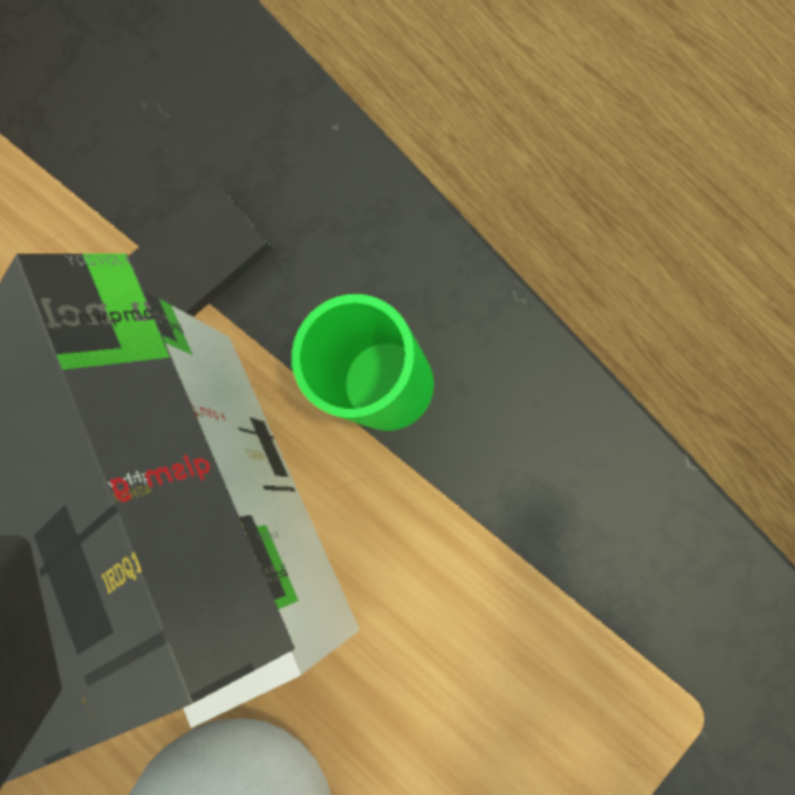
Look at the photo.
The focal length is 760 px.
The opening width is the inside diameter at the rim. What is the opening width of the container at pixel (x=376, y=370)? 32 mm.
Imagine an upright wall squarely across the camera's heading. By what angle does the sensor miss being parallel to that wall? 77°.
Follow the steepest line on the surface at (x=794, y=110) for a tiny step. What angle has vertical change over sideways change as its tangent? 0°.
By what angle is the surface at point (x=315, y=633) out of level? 90°.
